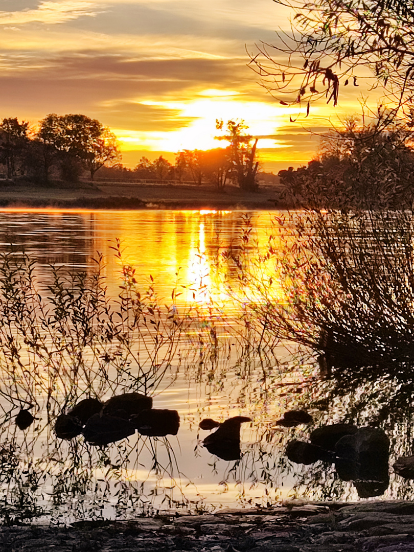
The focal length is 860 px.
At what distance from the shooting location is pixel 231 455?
30.8 ft

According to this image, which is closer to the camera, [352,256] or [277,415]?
[277,415]

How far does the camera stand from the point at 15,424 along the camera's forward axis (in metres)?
10.3

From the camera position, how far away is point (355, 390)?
483 inches

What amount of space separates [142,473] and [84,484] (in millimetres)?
723

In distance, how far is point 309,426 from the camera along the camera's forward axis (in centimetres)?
1050

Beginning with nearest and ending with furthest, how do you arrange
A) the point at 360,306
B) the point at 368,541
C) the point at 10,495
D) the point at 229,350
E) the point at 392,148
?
the point at 368,541 → the point at 10,495 → the point at 392,148 → the point at 360,306 → the point at 229,350

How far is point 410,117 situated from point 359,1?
189cm

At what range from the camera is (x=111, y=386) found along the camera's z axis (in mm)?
11789

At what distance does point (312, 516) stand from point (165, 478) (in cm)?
207

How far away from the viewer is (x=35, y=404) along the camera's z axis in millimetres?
10992

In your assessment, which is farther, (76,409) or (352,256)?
(352,256)

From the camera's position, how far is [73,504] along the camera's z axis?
7727 mm

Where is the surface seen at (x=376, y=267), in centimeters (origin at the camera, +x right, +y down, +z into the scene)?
(229, -11, 1160)

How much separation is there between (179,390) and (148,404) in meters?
1.45

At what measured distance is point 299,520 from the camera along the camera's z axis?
7109mm

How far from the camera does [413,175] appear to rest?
10344mm

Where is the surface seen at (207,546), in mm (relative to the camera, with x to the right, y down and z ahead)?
(2, 1967, 6250)

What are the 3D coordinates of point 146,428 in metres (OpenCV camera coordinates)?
(-0.73, 1.82, 10.29)

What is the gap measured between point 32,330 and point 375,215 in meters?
4.88

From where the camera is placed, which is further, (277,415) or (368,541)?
(277,415)

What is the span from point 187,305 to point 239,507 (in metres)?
11.5

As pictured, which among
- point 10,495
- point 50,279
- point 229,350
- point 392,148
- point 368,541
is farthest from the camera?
point 50,279
